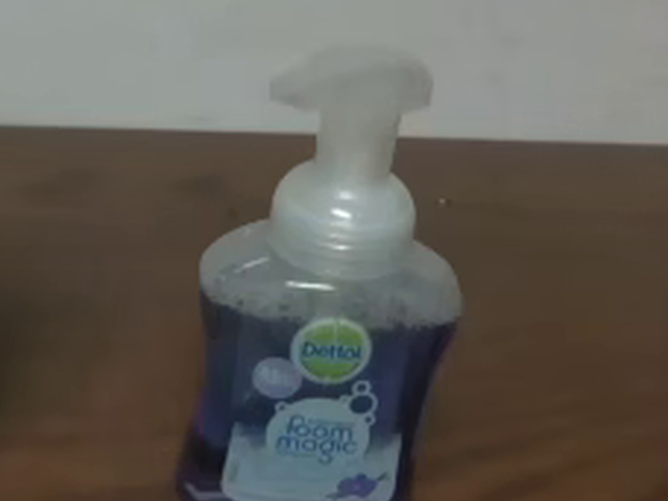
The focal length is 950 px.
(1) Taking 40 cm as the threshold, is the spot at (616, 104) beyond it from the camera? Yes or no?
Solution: yes
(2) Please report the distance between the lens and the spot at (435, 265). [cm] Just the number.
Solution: 29.8
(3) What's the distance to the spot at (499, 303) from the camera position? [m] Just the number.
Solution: 0.492
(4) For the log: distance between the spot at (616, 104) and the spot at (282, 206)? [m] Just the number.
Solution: 0.448
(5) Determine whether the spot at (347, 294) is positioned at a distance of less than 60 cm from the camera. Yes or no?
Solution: yes
